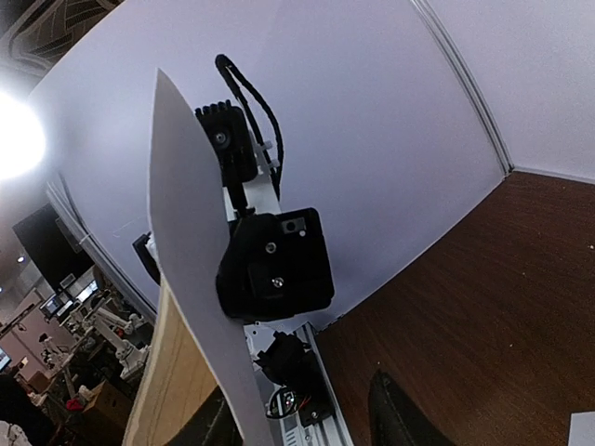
1. Checking: how far is the spot at pixel (481, 227) from my camera right now?
(a) 0.177 m (b) 0.275 m (c) 0.658 m (d) 0.425 m
c
2. Checking: how far is the spot at pixel (27, 241) from my camera right now?
(a) 0.329 m (b) 0.176 m (c) 0.616 m
c
3. Checking: how far is the spot at pixel (54, 341) from my camera right now?
(a) 2.628 m (b) 1.450 m
a
4. Checking: how far is the spot at pixel (244, 139) from my camera right now?
(a) 0.100 m (b) 0.192 m
b
5. Checking: how far is the spot at pixel (78, 236) from my camera right now?
(a) 0.628 m (b) 0.138 m (c) 1.339 m (d) 0.295 m
a
6. Checking: how far is the spot at pixel (400, 330) from my camera right now?
(a) 1.098 m (b) 0.302 m (c) 0.576 m (d) 2.094 m
c
7. Let me check the distance from the spot at pixel (78, 236) to the spot at pixel (481, 227).
(a) 0.957 m (b) 1.976 m (c) 4.081 m (d) 0.463 m
a
